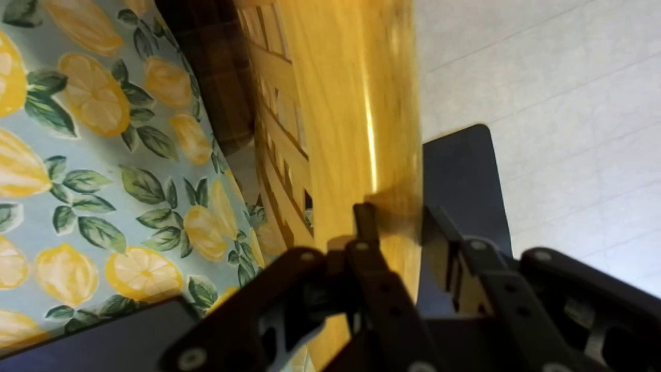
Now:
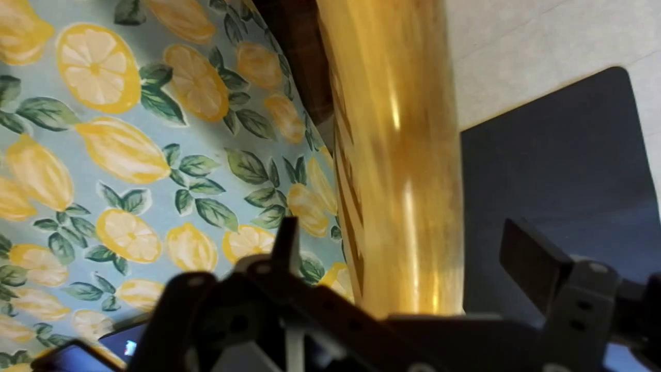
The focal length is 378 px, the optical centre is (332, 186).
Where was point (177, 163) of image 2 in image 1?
[61, 177]
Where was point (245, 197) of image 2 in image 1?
[137, 217]
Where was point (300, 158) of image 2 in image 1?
[203, 180]
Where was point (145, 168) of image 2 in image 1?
[20, 180]
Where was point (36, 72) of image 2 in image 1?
out of view
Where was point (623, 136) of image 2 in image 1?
[486, 181]
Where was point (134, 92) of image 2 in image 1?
[17, 96]
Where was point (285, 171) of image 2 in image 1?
[185, 193]
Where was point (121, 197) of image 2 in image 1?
out of view
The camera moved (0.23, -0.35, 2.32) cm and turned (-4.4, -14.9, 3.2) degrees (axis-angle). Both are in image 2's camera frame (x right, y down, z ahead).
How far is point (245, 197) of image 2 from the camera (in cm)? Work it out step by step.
In image 1: (137, 217)
Lens distortion: small
Without the rotation = (137, 217) rotated by (4.4, 14.9, -3.2) degrees = (250, 194)
Parallax in x = 250 - 245 = 5 px, too small to triangulate
Estimated depth ~ 39.6 cm
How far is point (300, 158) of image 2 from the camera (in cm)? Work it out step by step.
In image 1: (203, 180)
Lens distortion: small
Without the rotation = (203, 180) rotated by (4.4, 14.9, -3.2) degrees = (305, 156)
Parallax in x = 305 - 300 = 5 px, too small to triangulate
Estimated depth ~ 49.3 cm
